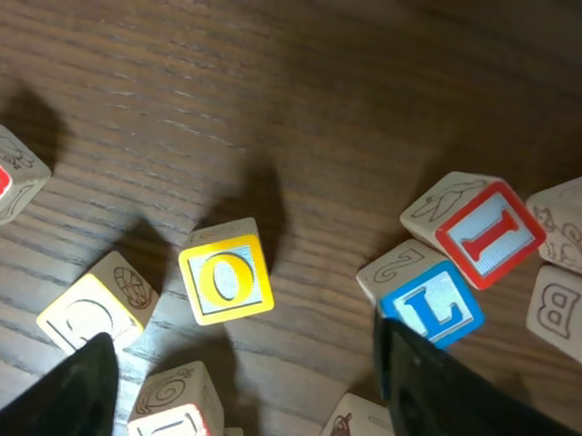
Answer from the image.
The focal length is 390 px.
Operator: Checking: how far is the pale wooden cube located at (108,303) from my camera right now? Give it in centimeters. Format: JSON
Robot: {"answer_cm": 14.4}
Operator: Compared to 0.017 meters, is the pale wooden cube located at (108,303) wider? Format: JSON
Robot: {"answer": true}
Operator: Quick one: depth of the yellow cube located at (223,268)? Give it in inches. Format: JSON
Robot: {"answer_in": 5.6}
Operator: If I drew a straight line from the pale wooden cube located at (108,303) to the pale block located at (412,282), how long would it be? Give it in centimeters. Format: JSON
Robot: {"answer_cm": 11.1}
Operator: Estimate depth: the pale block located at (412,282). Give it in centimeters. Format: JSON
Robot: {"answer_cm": 14.2}
